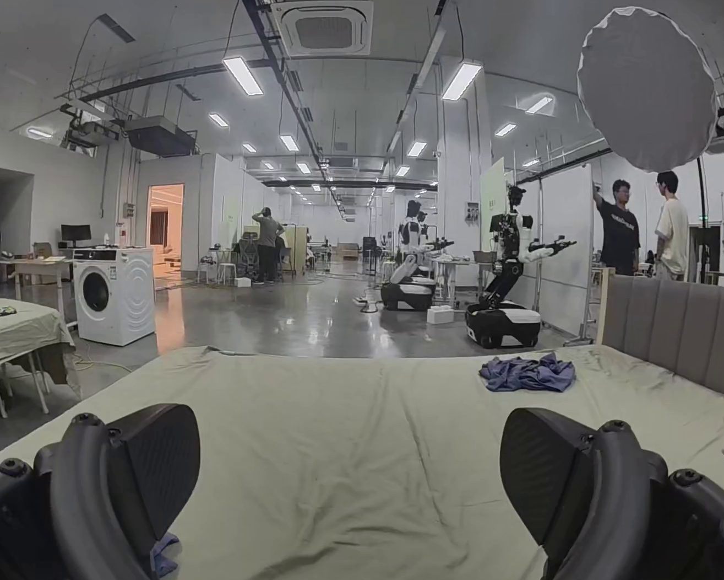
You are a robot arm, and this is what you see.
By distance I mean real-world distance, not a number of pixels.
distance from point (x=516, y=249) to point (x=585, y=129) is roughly 7.67 meters
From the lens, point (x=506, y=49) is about 4.78 meters away.
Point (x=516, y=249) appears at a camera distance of 2.70 meters.
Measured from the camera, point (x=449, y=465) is 0.57 meters away.
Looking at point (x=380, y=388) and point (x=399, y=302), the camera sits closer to point (x=380, y=388).
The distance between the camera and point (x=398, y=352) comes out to 2.69 meters.
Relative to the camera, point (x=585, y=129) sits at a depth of 6.73 meters.
